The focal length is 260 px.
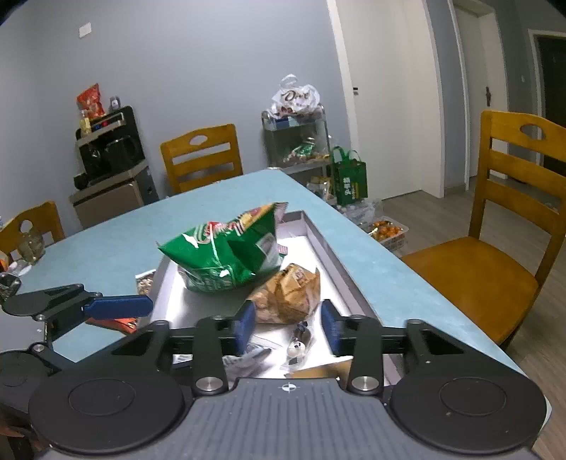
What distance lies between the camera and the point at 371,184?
210.4 cm

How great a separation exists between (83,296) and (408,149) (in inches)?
95.86

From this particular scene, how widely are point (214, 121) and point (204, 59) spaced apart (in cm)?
42.1

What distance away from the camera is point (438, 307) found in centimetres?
21.4

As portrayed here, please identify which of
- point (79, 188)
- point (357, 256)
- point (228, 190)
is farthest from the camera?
point (79, 188)

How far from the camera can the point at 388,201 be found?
2.248m

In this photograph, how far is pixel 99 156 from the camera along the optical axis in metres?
1.222

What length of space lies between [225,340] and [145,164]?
62.63 inches

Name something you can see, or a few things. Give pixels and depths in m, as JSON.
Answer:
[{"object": "green snack bag", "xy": [226, 255], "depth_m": 0.234}]

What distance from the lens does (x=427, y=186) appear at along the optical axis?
2.289 meters

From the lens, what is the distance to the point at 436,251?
822 mm

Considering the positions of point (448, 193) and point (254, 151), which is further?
point (448, 193)

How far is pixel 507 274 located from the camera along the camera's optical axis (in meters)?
0.624

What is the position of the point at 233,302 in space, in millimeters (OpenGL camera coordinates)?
(-61, -63, -268)

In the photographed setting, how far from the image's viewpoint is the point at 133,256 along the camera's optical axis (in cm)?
42.0

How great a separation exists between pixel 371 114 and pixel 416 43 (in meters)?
0.926

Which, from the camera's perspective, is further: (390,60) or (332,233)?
(390,60)

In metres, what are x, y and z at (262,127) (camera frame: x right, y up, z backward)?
(-0.183, 0.731, -1.554)
